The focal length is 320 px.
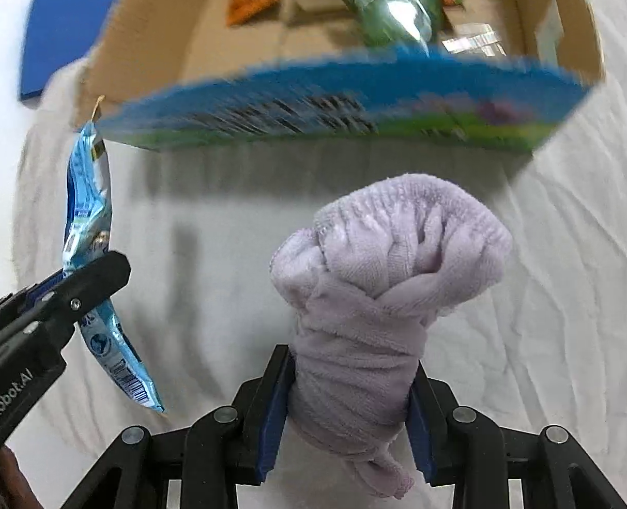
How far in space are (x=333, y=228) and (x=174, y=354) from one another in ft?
1.088

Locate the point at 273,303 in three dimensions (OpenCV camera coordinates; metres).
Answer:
(-0.038, 0.045, 0.292)

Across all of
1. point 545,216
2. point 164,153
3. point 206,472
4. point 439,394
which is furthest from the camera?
point 164,153

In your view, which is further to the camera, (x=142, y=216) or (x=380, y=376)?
(x=142, y=216)

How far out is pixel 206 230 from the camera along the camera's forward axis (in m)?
0.326

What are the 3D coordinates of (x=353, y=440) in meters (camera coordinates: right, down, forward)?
(0.012, 0.059, 0.088)

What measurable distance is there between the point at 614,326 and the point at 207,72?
0.476 meters

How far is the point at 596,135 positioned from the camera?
7.23 inches

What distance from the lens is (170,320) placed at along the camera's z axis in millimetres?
343

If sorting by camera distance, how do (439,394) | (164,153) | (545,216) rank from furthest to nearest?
(164,153), (545,216), (439,394)

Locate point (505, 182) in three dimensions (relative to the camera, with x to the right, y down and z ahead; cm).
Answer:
(15.6, -6.1, 22.1)

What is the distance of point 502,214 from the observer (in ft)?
0.730

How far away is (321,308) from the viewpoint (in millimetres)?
87

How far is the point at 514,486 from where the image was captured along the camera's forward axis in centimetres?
17.7

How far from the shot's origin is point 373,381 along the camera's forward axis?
0.084m

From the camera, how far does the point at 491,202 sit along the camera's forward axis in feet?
0.742

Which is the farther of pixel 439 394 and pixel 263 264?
pixel 263 264

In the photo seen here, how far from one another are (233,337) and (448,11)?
0.372 m

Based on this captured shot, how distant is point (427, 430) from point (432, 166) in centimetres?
22.5

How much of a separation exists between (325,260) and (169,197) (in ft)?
1.077

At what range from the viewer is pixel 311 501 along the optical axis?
27.3 cm

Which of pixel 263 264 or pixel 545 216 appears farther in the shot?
pixel 263 264

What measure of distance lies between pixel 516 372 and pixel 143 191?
46.5 cm
